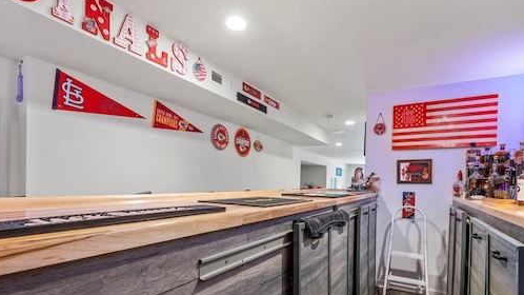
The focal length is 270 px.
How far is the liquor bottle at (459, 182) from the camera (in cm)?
302.0
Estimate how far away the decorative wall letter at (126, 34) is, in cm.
211.3
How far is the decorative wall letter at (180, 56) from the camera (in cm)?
255.3
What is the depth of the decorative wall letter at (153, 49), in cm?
229.9
